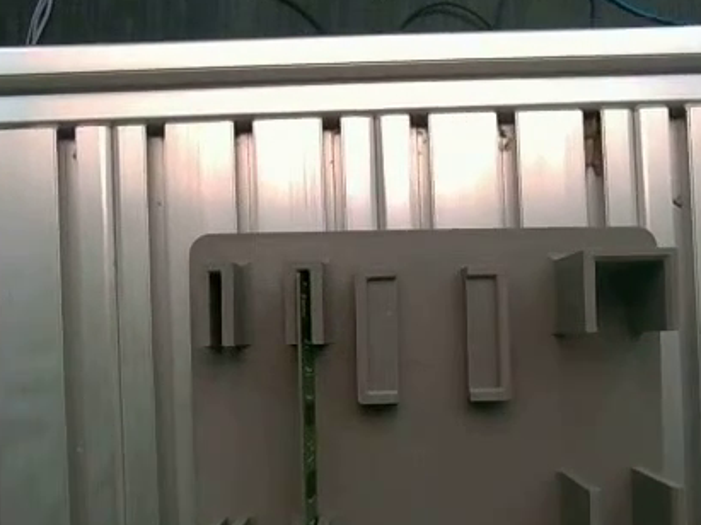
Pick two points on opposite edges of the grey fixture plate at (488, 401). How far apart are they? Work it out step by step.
True span: about 20.2 cm
Edges: (198, 481), (659, 472)
Span in the image = sqrt((659 - 198)^2 + (481 - 472)^2) = 461 px
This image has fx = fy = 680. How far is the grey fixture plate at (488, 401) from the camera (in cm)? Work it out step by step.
Distance from the camera = focal length * true span / span in the image = 680 * 20.2 / 461 = 29.8 cm
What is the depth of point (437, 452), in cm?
29.6
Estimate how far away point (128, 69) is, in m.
0.301
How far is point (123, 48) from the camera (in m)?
0.302
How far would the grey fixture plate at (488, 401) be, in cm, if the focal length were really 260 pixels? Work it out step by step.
Distance from the camera = focal length * true span / span in the image = 260 * 20.2 / 461 = 11.4 cm
